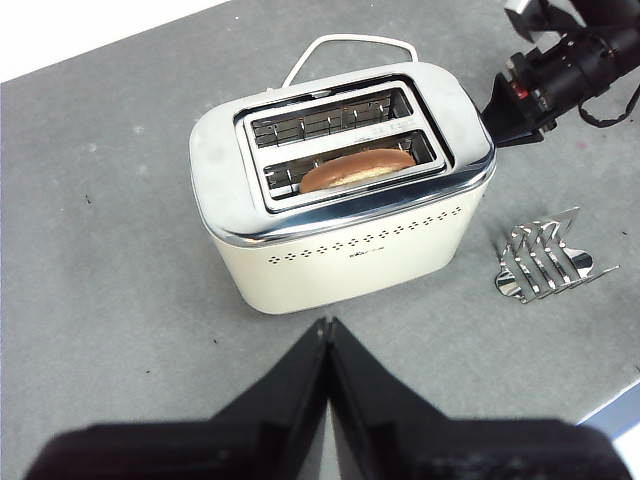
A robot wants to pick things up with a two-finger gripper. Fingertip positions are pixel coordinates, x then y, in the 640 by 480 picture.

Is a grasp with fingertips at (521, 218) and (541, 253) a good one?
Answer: Yes

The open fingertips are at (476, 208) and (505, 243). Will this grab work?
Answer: No

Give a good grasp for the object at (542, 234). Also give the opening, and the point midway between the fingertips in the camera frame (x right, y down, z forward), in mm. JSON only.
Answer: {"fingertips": [[540, 214], [552, 244]], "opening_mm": 39, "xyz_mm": [242, -12, 504]}

